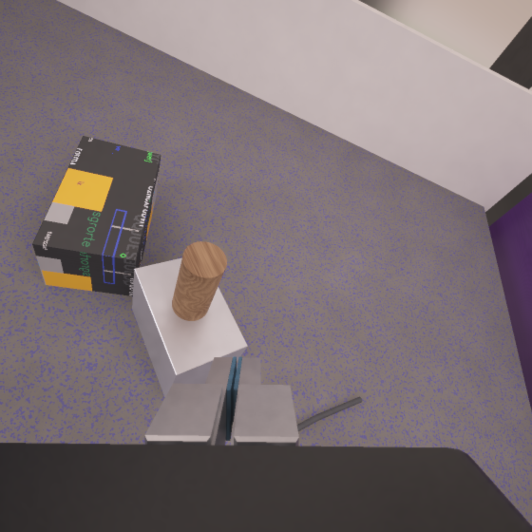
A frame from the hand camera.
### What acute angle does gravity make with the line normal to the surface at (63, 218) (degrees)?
approx. 0°

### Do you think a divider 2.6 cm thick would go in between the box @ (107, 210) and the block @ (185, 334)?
no

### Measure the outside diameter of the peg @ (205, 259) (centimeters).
approx. 3.2 cm

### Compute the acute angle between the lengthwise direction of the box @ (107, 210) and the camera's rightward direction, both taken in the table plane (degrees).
approx. 88°

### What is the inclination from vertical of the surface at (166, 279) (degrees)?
approx. 90°

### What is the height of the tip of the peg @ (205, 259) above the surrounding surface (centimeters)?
approx. 6.8 cm

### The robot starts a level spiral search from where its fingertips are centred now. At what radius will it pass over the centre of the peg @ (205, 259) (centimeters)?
approx. 9.6 cm

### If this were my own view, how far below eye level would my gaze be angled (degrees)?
approx. 50°

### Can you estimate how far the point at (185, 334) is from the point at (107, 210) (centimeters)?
approx. 15.0 cm

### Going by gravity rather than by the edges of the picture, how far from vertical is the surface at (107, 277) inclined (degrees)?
approx. 0°

